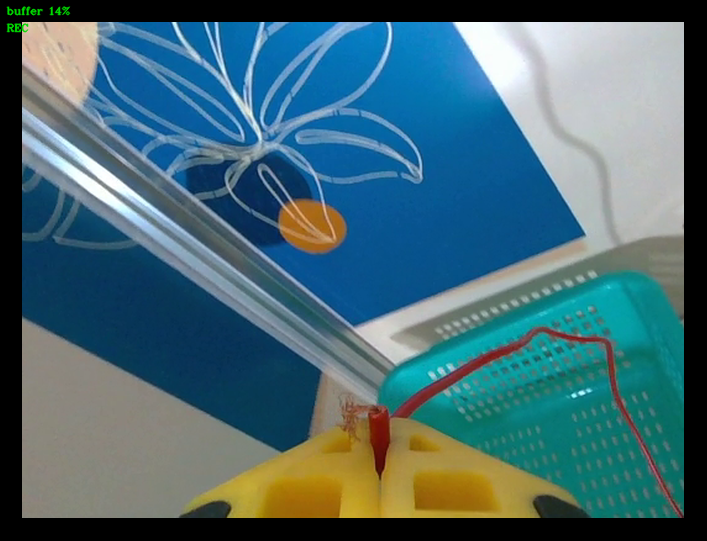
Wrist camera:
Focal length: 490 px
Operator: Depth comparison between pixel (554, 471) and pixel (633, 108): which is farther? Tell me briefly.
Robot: Pixel (554, 471), it's more distant.
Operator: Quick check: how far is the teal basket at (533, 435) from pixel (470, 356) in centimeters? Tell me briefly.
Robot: Close to 9.7 cm.
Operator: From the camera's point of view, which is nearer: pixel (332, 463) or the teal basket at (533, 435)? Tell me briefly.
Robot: I'd say pixel (332, 463).
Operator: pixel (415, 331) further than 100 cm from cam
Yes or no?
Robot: no
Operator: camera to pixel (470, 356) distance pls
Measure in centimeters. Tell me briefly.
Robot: Around 44.2 cm.
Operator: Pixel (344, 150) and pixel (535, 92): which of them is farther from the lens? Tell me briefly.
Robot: The farther one is pixel (344, 150).
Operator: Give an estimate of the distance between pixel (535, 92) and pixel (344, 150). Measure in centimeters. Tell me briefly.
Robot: I'd say 13.8 cm.
